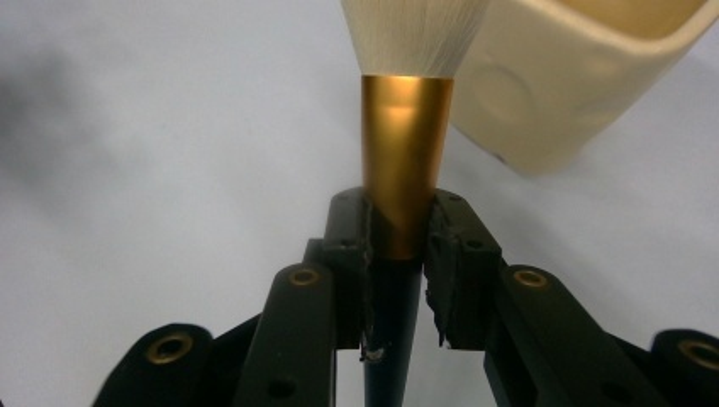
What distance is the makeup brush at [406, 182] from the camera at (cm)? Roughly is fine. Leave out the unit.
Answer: 8
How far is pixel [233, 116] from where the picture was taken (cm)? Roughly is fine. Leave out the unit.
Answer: 25
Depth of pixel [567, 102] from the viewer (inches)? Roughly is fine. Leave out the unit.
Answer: 5
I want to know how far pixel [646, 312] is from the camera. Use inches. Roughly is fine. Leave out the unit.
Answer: 7
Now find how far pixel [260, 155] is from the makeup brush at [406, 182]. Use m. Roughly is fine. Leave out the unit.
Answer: 0.18
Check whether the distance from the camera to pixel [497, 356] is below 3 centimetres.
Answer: No.
